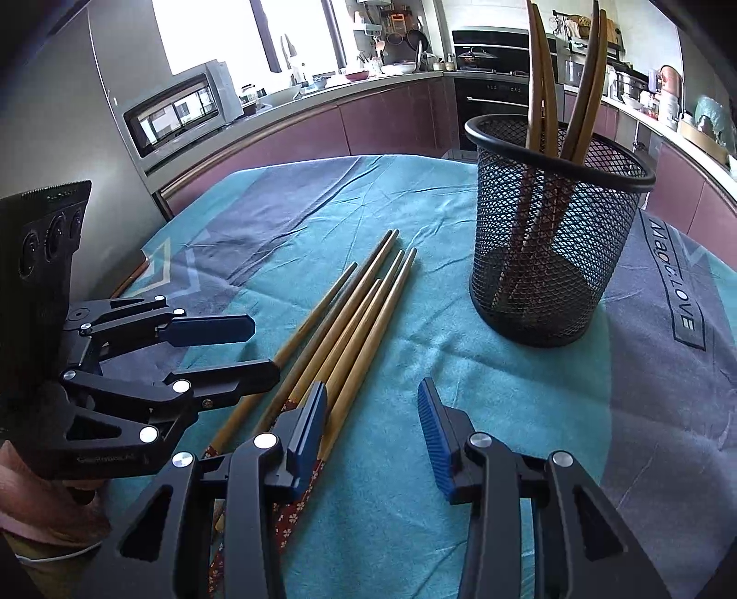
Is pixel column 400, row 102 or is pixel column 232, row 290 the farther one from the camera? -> pixel column 400, row 102
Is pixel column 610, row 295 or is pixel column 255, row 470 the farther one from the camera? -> pixel column 610, row 295
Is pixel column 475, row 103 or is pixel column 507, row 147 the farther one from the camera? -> pixel column 475, row 103
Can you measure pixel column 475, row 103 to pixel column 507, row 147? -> about 219.5cm
